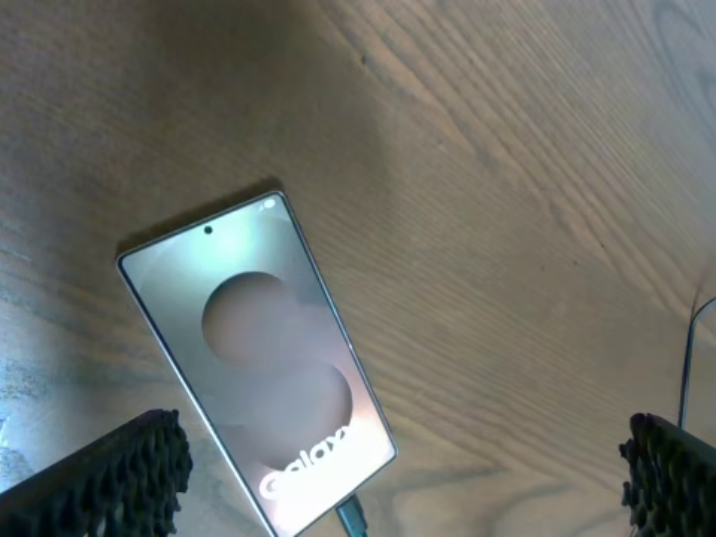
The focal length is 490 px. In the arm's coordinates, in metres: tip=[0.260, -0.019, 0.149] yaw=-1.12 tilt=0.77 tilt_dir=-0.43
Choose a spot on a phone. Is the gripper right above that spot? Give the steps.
Phone: at (225, 282)
Spot straight below the gripper: (207, 342)
Offset right in the image ≈ 0.006 m
Offset up in the image ≈ 0.027 m
Image right, in the arm's axes = (cos(yaw), sin(yaw)) = (cos(-1.12), sin(-1.12)) = (0.436, -0.900)
Image up, in the arm's axes = (-sin(yaw), cos(yaw)) = (0.900, 0.436)
Move = offset right × image right + offset up × image up = 0.006 × (0.436, -0.900) + 0.027 × (0.900, 0.436) = (0.027, 0.006) m
Target = tip + move = (0.260, -0.019) + (0.027, 0.006) = (0.287, -0.013) m
Distance to move = √(0.027² + 0.006²) = 0.028 m
Lined up (within 0.02 m)? 0.028 ≥ 0.02, so no
